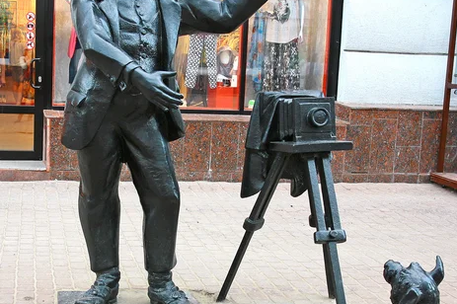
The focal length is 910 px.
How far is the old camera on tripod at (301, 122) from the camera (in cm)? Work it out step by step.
Opposite edges: (275, 118), (335, 118)
Actual size ≈ 33.9 cm
Size in pixels = 335 − 275 = 60 px
Distance = focal length × actual size / size in pixels = 910 × 33.9 / 60 = 514.1 cm
